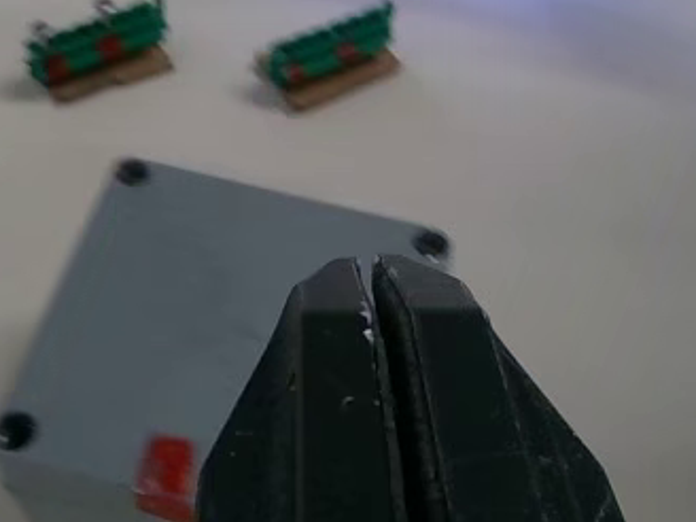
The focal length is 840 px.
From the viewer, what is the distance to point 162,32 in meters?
0.292

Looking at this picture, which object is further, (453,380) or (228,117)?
(228,117)

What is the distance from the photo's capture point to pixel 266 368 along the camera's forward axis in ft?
0.246

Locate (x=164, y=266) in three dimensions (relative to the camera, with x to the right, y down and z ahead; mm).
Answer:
(-40, 1, 178)

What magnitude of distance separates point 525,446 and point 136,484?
97 millimetres

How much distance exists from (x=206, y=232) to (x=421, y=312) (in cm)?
11.5

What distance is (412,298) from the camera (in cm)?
7.9

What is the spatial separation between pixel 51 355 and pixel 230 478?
0.107 meters

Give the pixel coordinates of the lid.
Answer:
(247, 329)

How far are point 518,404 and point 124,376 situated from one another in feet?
0.346

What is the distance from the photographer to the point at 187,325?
0.554 feet

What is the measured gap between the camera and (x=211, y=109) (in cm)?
28.6

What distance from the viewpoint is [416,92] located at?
0.992 ft

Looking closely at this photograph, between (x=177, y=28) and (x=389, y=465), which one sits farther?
(x=177, y=28)

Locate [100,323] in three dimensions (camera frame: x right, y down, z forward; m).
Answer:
(-0.050, 0.013, 0.167)

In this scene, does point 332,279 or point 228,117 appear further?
point 228,117

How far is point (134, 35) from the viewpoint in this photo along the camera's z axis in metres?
0.285

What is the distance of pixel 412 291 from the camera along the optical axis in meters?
0.080
